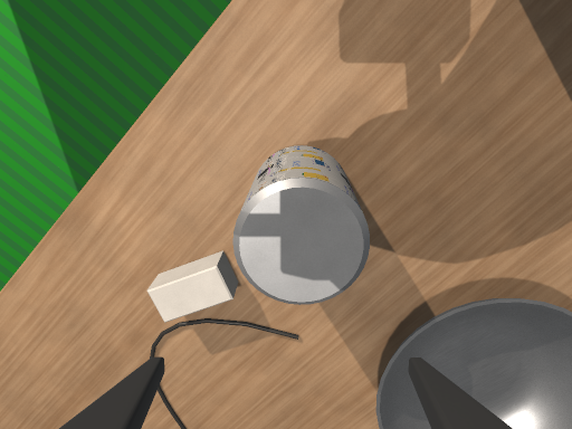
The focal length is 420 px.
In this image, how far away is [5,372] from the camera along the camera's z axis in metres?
0.391

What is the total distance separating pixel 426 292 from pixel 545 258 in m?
0.098

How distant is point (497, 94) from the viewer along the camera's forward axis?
0.981 feet

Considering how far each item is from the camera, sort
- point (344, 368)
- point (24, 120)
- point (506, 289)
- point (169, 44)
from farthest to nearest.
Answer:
point (24, 120), point (169, 44), point (344, 368), point (506, 289)

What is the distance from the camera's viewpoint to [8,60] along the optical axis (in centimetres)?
117.9

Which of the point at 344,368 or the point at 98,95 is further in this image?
the point at 98,95

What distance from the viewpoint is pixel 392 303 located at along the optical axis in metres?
0.355

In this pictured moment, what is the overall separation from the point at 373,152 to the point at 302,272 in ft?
0.429

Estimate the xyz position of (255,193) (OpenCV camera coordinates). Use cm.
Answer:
(-1.6, -1.1, 21.9)

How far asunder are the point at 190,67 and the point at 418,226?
21.0cm

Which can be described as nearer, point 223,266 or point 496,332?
point 223,266

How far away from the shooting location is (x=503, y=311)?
338mm

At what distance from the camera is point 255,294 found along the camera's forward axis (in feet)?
1.170

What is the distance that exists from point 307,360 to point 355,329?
0.174ft

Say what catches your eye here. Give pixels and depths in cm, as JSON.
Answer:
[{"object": "can", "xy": [301, 228], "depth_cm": 21.9}, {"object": "bowl", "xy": [488, 363], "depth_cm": 36.6}, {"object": "block", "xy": [193, 286], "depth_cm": 32.1}]

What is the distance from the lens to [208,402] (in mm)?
395

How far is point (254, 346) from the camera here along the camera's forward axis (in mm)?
373

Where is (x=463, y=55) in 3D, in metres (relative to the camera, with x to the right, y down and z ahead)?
(0.123, -0.111, 0.292)
